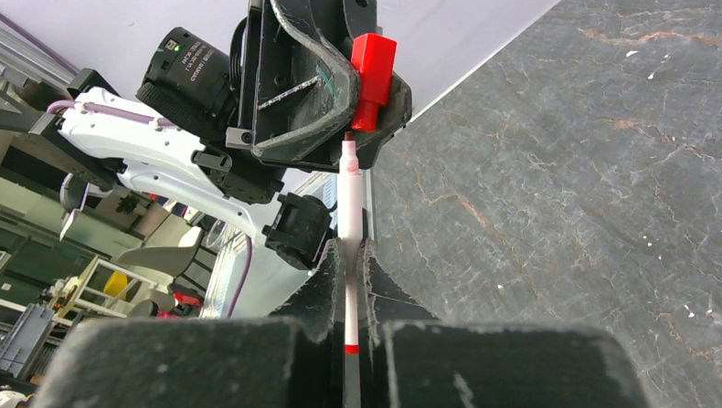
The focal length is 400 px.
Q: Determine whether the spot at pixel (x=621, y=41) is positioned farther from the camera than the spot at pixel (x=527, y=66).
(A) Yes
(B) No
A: (B) No
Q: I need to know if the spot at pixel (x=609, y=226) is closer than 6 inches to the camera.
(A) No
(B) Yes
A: (A) No
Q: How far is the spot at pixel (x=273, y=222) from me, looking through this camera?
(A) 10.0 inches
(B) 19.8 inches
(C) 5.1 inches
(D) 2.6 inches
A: (B) 19.8 inches
